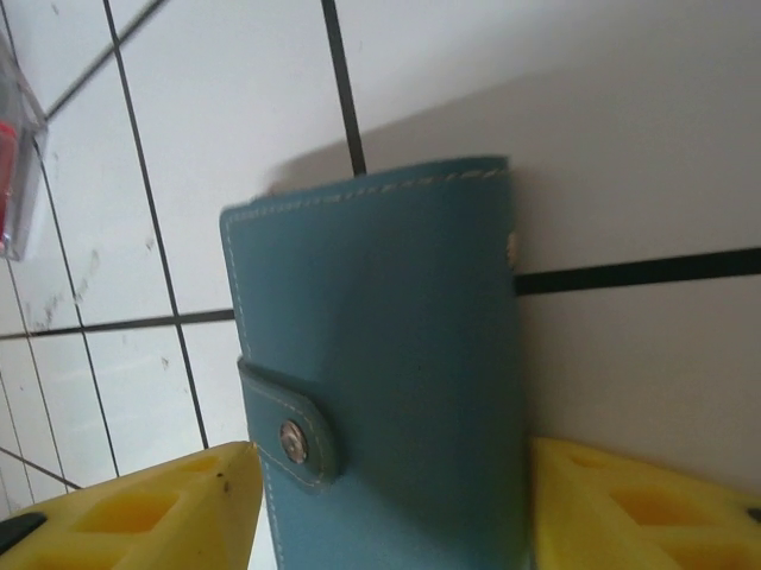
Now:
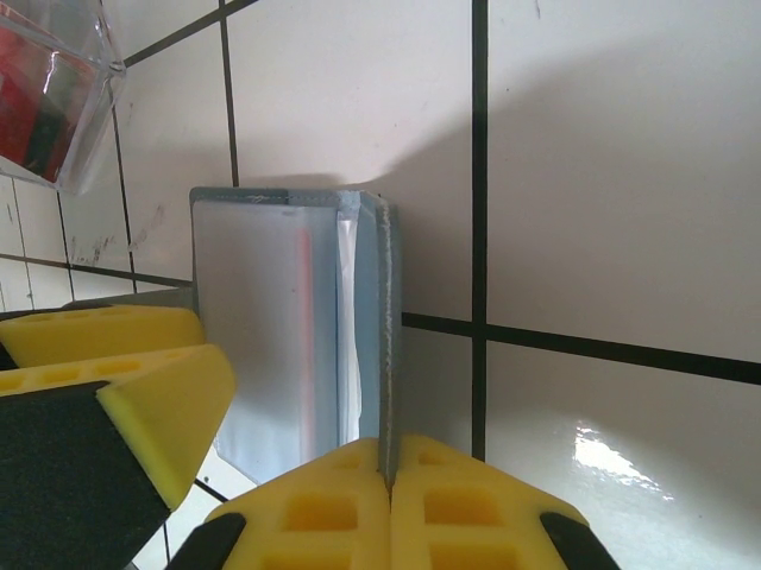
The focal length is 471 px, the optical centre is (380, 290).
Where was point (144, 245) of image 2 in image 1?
[87, 294]
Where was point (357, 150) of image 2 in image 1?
[248, 146]
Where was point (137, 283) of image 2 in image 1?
[86, 335]
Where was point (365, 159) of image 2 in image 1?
[256, 153]
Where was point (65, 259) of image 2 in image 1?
[24, 328]
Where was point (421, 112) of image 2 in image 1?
[294, 92]
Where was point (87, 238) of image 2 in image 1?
[38, 301]
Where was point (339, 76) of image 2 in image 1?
[221, 78]
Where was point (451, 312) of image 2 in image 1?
hidden
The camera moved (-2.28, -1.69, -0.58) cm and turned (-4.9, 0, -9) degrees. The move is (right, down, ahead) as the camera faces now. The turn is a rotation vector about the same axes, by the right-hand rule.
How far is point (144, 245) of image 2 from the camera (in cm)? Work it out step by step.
In image 1: (87, 294)
Lens distortion: small
Without the rotation = (87, 294) rotated by (4.9, 0, 9) degrees = (91, 208)
Shift in x = 91 - 144 = -53 px
Pixels from centre = 91 - 380 = -289 px
Depth = (focal length · move right - pixels from centre · move ahead) / shift = (471 · (-2.28) - (-289) · (-0.58)) / (-53) = (-1073.88 - 167.62) / (-53) = -1241.5 / (-53) = 23.4 cm
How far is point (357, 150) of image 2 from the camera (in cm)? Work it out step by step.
In image 1: (248, 146)
Lens distortion: small
Without the rotation = (248, 146) rotated by (4.9, 0, 9) degrees = (272, 81)
Shift in x = 272 - 357 = -85 px
Pixels from centre = 272 - 380 = -108 px
Depth = (focal length · move right - pixels from centre · move ahead) / shift = (471 · (-2.28) - (-108) · (-0.58)) / (-85) = (-1073.88 - 62.64) / (-85) = -1136.52 / (-85) = 13.4 cm
